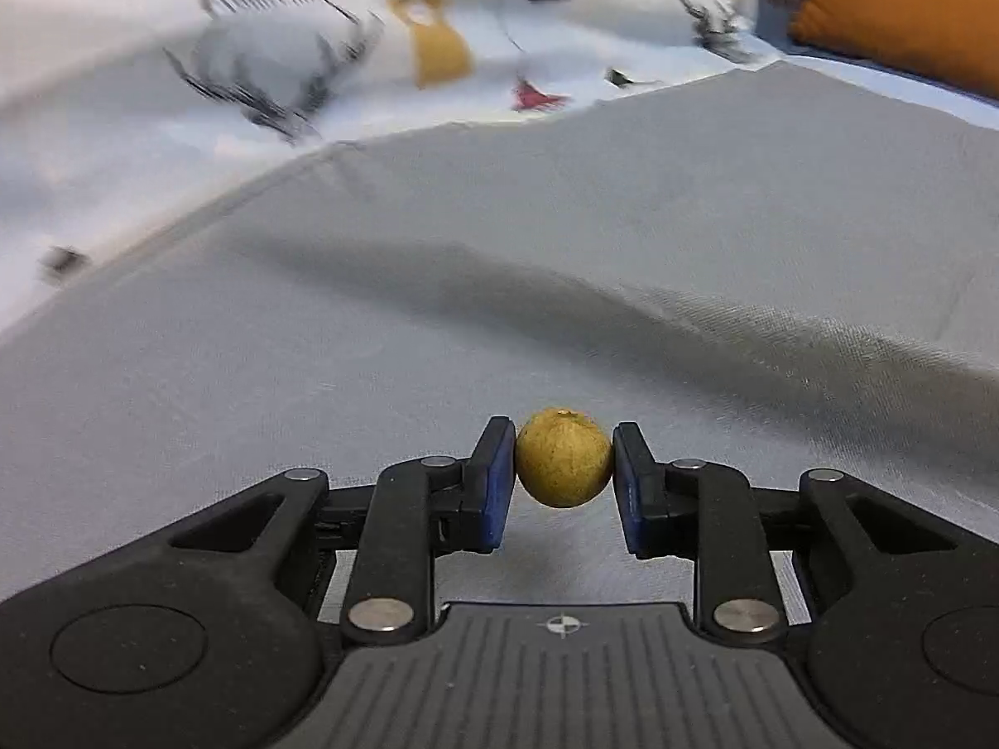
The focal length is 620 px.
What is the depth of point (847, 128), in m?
0.557
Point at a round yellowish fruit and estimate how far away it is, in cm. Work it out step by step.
Pixel: (564, 453)
Opposite edges: (563, 407), (563, 507)
Span in the image = 507 − 407 = 100 px
Physical span ≈ 2.1 cm
Depth = focal length × physical span / span in the image = 620 × 2.1 / 100 = 13.0 cm
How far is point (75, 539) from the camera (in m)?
0.159
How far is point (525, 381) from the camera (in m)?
0.241
